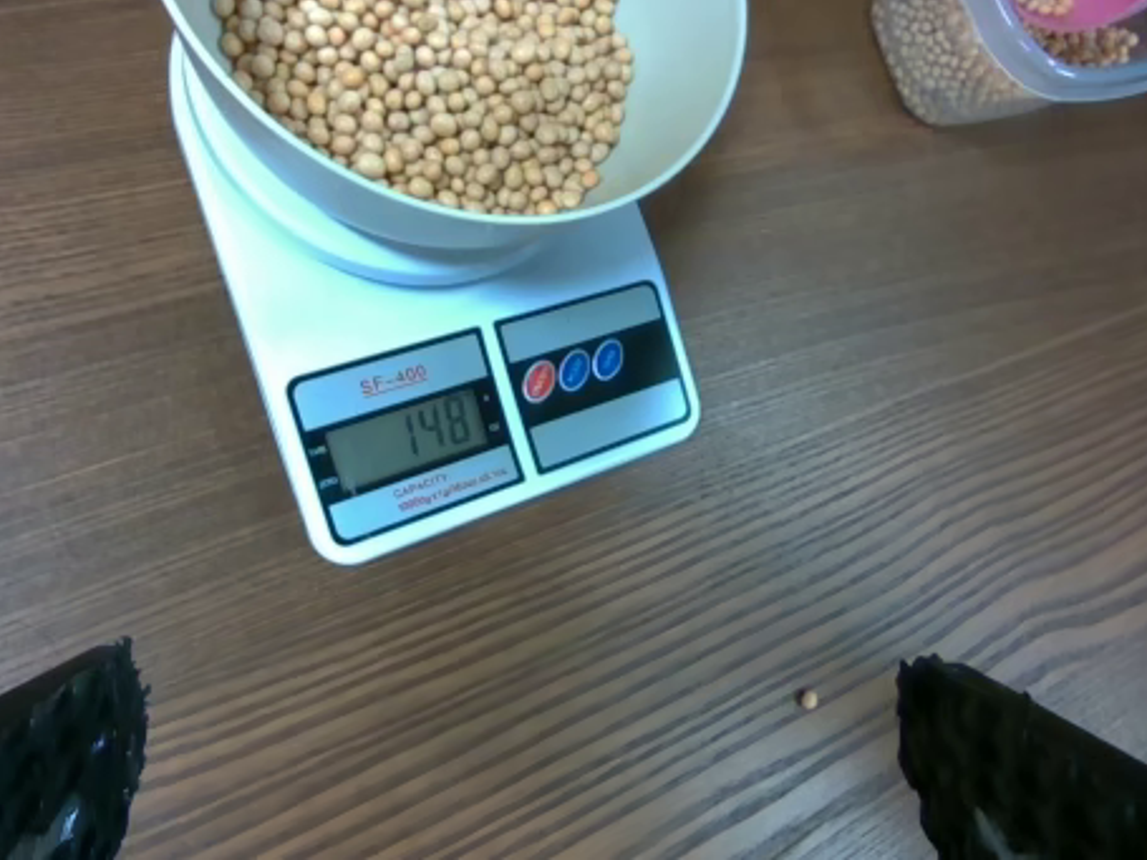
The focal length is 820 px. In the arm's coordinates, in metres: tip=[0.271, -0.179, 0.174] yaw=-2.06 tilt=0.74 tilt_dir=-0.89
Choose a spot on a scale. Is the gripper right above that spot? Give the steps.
Scale: pixel (475, 377)
Going straight down, the gripper lands at: (347, 626)
Error right in the image: about 0.036 m
Error up in the image: about 0.083 m
Image right, in the arm's axes = (cos(yaw), sin(yaw)) = (cos(-2.06), sin(-2.06)) = (-0.470, -0.883)
Image up, in the arm's axes = (-sin(yaw), cos(yaw)) = (0.883, -0.470)
Move = error right * image right + error up * image up = 0.036 * (-0.470, -0.883) + 0.083 * (0.883, -0.470) = (0.056, -0.071) m
Target = tip + move = (0.271, -0.179) + (0.056, -0.071) = (0.327, -0.250) m
Length of the move = sqrt(0.056^2 + (-0.071)^2) = 0.090 m
Lined up (within 0.02 m)? 0.090 >= 0.02, so no
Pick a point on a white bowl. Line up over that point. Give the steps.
White bowl: pixel (681, 11)
Going straight down, the gripper lands at: (347, 626)
Error right in the image: about 0.085 m
Error up in the image: about 0.194 m
Image right, in the arm's axes = (cos(yaw), sin(yaw)) = (cos(-2.06), sin(-2.06)) = (-0.470, -0.883)
Image up, in the arm's axes = (-sin(yaw), cos(yaw)) = (0.883, -0.470)
Move = error right * image right + error up * image up = 0.085 * (-0.470, -0.883) + 0.194 * (0.883, -0.470) = (0.131, -0.166) m
Target = tip + move = (0.271, -0.179) + (0.131, -0.166) = (0.402, -0.345) m
Length of the move = sqrt(0.131^2 + (-0.166)^2) = 0.211 m
Lined up to begin with (within 0.02 m)? 0.211 >= 0.02, so no
